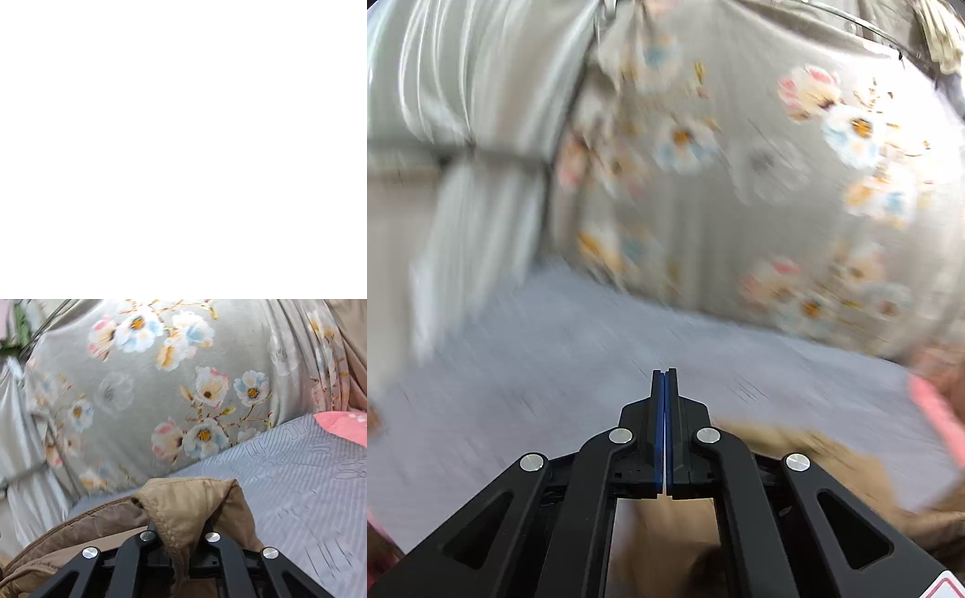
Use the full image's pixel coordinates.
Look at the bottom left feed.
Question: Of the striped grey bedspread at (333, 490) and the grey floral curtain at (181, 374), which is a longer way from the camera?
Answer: The grey floral curtain.

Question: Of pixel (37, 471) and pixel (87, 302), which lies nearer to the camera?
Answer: Pixel (87, 302).

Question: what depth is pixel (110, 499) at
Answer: 98.1cm.

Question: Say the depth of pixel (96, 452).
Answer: 94.1cm.

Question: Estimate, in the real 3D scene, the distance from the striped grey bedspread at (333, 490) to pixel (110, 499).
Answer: 102.6cm.

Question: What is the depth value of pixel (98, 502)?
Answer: 95.4cm.

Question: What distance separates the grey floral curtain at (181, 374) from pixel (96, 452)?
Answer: 60.0cm.

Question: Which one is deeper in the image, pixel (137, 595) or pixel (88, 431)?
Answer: Pixel (88, 431).

